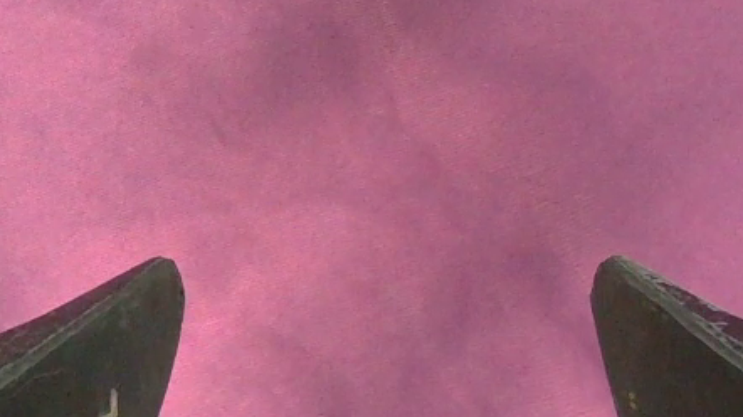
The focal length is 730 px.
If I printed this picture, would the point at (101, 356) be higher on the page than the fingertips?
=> no
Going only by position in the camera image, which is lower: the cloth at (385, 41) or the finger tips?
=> the finger tips
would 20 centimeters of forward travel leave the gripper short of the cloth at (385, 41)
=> no
